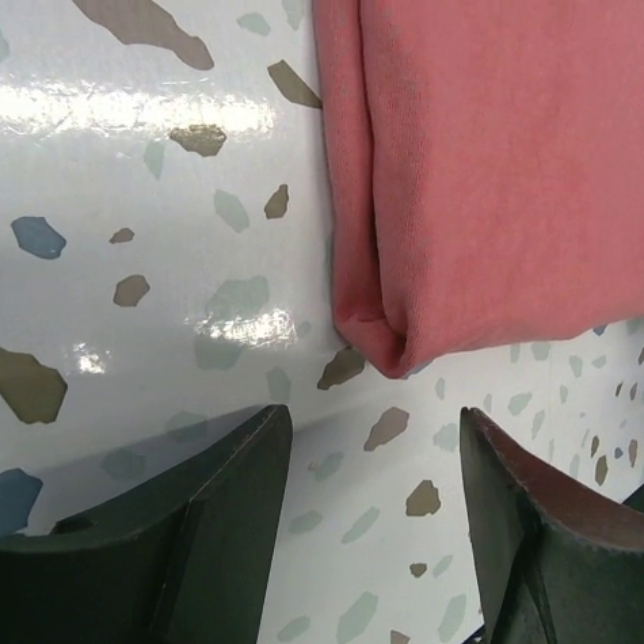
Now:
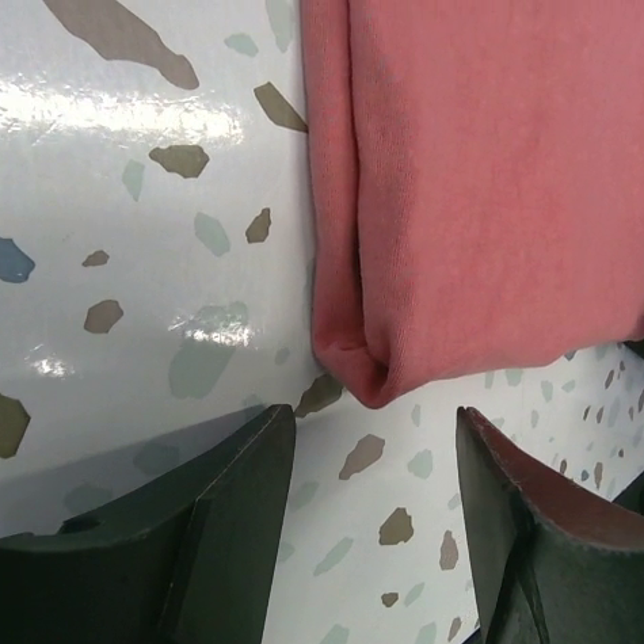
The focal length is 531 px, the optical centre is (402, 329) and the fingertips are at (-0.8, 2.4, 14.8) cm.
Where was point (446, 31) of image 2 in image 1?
[457, 1]
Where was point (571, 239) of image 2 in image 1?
[596, 210]
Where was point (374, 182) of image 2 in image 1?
[388, 155]
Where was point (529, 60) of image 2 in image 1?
[547, 26]
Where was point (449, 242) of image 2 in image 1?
[466, 212]
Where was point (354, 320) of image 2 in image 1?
[373, 293]
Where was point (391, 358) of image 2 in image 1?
[408, 328]
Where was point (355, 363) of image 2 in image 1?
[375, 335]
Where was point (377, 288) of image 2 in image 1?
[393, 259]
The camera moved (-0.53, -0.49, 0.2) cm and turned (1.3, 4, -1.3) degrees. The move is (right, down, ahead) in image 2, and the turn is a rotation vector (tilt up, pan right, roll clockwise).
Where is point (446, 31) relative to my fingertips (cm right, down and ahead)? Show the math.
In image 1: (457, 1)
Lens distortion: small
Corrected for the turn = (457, 1) rotated by (-1.3, -4, 1.3) degrees = (426, 20)
Disparity in x = 426 - 446 = -20 px
Pixels from centre = 426 - 402 = 24 px
Depth = (focal length × move right - pixels from centre × move ahead) / disparity = (531 × (-0.53) - 24 × 0.2) / (-20) = (-281.43 - 4.8) / (-20) = -286.23 / (-20) = 14.3 cm
Right of the camera = (x - centre x) × depth / focal length = (446 - 402) × 14.3 / 531 = 1.2 cm
Down from the camera = (y - centre y) × depth / focal length = (31 - 329) × 14.3 / 531 = -8.0 cm
From the fingertips = (right, down, depth) - fingertips = (1.2, -8.0, 14.3) - (-0.8, 2.4, 14.8) = (2.0, -10.4, -0.5) cm
Between the fingers? no
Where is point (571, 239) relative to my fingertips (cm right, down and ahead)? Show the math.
In image 1: (596, 210)
Lens distortion: small
Corrected for the turn = (596, 210) rotated by (-1.3, -4, 1.3) degrees = (557, 229)
Disparity in x = 557 - 571 = -14 px
Pixels from centre = 557 - 402 = 155 px
Depth = (focal length × move right - pixels from centre × move ahead) / disparity = (531 × (-0.53) - 155 × 0.2) / (-14) = (-281.43 - 31) / (-14) = -312.43 / (-14) = 22.3 cm
Right of the camera = (x - centre x) × depth / focal length = (571 - 402) × 22.3 / 531 = 7.1 cm
Down from the camera = (y - centre y) × depth / focal length = (239 - 329) × 22.3 / 531 = -3.8 cm
From the fingertips = (right, down, depth) - fingertips = (7.1, -3.8, 22.3) - (-0.8, 2.4, 14.8) = (7.9, -6.2, 7.5) cm
Between the fingers? no
